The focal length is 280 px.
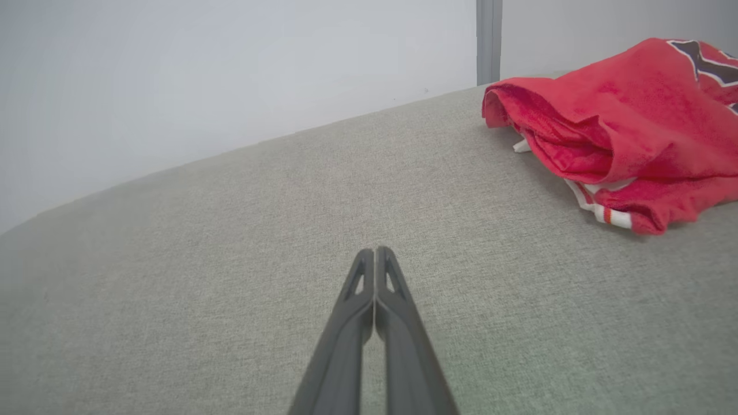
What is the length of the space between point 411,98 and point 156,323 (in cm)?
56.4

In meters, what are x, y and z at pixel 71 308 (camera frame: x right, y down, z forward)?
(-0.272, 0.091, 0.248)

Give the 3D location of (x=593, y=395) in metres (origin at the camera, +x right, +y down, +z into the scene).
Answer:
(0.101, 0.084, 0.123)

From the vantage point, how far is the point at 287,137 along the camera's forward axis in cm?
41.3

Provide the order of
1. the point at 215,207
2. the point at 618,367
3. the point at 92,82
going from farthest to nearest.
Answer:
the point at 92,82 → the point at 215,207 → the point at 618,367

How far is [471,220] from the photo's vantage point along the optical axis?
206 millimetres

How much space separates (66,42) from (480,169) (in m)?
0.72

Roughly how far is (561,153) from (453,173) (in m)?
0.08

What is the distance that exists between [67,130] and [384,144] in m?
0.70

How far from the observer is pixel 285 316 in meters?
0.19

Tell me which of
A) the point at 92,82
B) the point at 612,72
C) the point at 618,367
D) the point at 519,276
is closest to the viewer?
the point at 618,367

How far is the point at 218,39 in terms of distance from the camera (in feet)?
1.64

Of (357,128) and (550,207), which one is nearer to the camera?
(550,207)

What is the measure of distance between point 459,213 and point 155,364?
0.775ft

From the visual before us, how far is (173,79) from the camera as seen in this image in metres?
0.53

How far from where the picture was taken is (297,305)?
190mm

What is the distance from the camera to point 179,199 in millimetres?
347

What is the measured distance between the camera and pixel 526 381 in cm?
13.3

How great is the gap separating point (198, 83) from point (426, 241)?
570 mm

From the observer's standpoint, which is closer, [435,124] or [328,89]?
[435,124]

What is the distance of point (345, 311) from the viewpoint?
0.255ft

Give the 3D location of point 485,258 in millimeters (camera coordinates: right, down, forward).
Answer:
(75, 32, 182)

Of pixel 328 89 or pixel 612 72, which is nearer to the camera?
pixel 612 72
